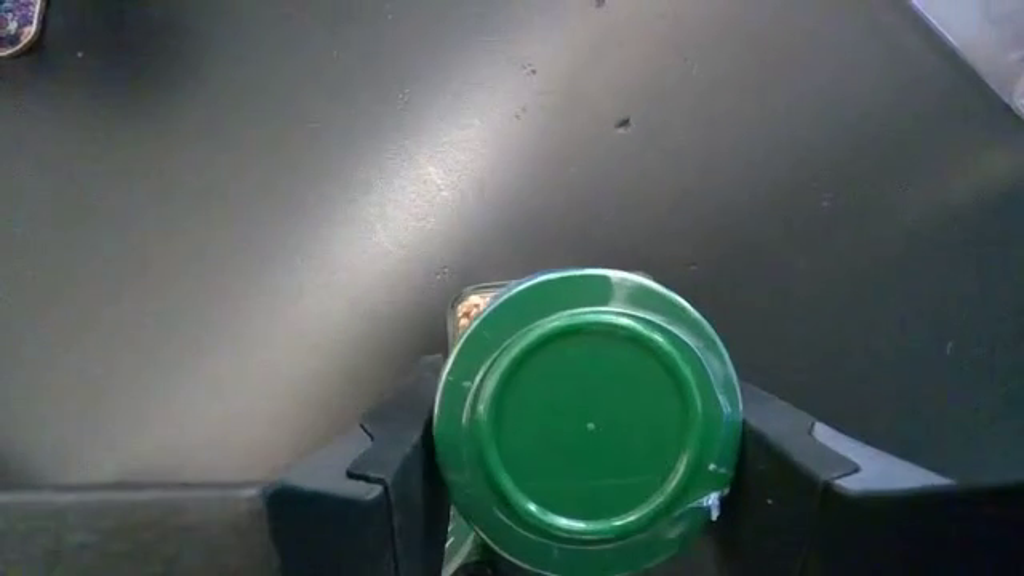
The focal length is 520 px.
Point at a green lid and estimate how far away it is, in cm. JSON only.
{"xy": [588, 408], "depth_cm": 7.5}
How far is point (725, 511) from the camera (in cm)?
7.7
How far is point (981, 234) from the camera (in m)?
0.191
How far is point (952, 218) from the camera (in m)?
0.190
